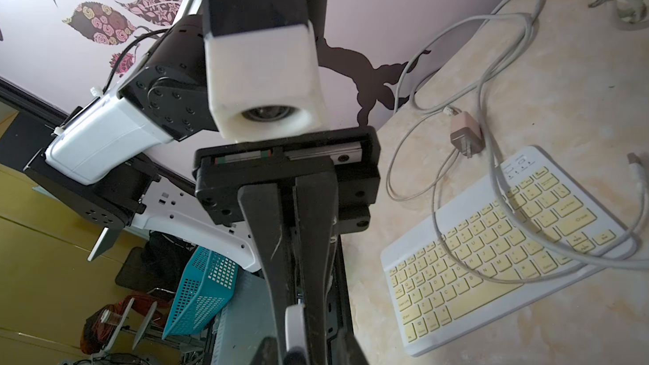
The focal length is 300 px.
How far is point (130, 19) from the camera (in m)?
0.574
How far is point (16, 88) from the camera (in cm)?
65.0
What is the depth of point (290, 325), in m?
0.110
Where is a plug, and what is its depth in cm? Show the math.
Pixel: (467, 136)
Edges: (452, 117), (480, 151)
Size in pixels = sqrt((480 - 452)^2 + (151 - 117)^2) = 44 px
Physical size ≈ 5.9 cm
Depth = focal length * physical size / size in pixels = 300 * 5.9 / 44 = 40.2 cm
